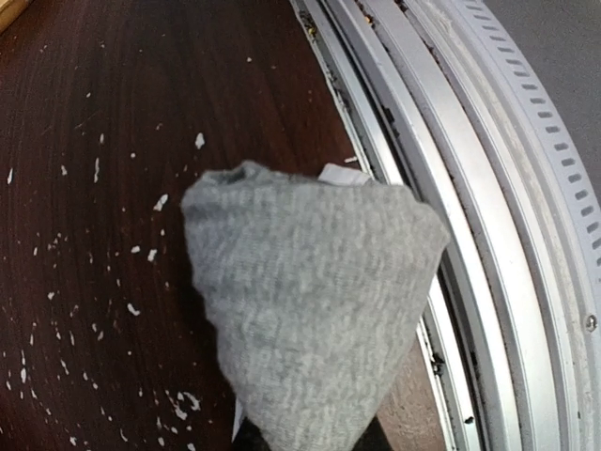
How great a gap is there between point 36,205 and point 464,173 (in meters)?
0.22

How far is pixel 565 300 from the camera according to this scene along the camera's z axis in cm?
13.1

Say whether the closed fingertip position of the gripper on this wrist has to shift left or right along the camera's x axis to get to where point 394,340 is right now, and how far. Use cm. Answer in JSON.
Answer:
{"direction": "right", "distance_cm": 1.7}

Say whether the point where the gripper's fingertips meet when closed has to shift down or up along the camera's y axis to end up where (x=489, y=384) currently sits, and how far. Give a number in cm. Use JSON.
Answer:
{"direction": "down", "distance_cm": 2.1}

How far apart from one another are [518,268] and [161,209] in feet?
0.56

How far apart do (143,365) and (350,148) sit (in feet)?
0.42

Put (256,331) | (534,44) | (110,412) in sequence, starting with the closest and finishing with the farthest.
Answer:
(256,331) → (110,412) → (534,44)

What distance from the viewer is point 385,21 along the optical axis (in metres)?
0.16

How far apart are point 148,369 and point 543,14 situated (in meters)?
0.41

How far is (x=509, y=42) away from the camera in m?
0.17

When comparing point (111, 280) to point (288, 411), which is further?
point (111, 280)

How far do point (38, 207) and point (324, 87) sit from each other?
0.16 m

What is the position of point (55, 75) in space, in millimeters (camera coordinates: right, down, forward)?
(-156, -98, 134)

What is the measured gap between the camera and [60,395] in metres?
0.10

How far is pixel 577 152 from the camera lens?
0.16 meters

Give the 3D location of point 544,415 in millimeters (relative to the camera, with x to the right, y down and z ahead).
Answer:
(127, 98, 118)

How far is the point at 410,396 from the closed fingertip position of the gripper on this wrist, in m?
0.05

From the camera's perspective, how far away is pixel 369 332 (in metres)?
0.06

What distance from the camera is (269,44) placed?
0.490ft

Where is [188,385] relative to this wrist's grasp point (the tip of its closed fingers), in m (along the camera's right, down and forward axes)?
(-0.049, 0.008, 0.016)

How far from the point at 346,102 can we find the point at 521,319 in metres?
0.14

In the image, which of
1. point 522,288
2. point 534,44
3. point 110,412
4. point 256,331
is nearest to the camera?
point 256,331

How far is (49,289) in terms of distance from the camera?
0.361ft

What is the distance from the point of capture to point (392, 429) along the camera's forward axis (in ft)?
0.37

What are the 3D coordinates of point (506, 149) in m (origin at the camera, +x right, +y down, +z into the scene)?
(0.110, -0.047, 0.149)

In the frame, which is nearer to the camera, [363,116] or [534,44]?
[363,116]
